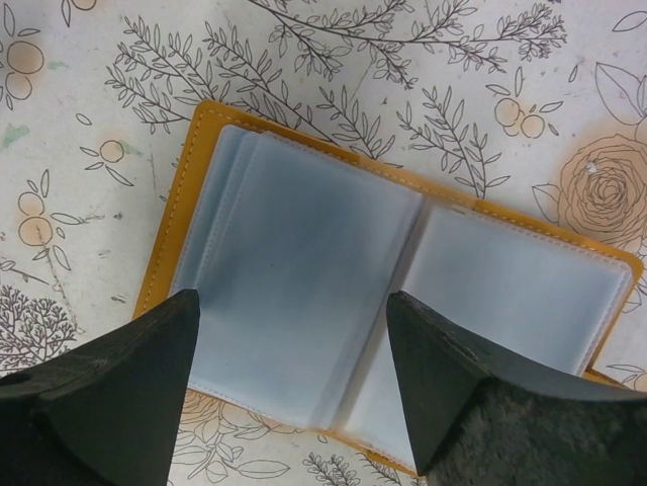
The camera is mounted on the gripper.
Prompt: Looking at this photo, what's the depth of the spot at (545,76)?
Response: ~0.156m

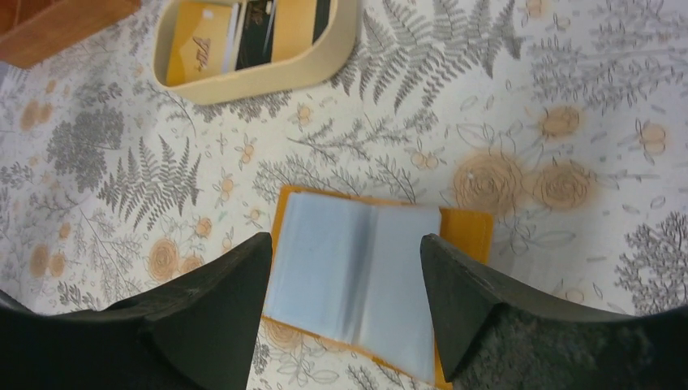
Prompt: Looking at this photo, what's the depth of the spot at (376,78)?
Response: ~0.265m

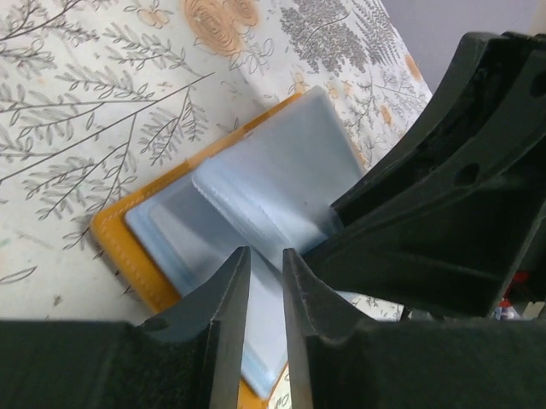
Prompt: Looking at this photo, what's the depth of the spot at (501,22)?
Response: ~0.497m

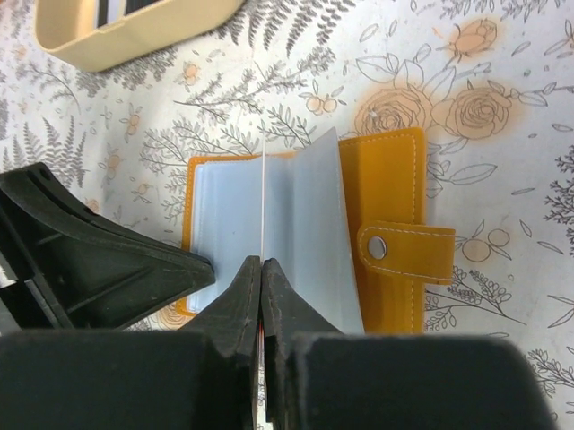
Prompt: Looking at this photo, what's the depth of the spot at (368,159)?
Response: ~0.200m

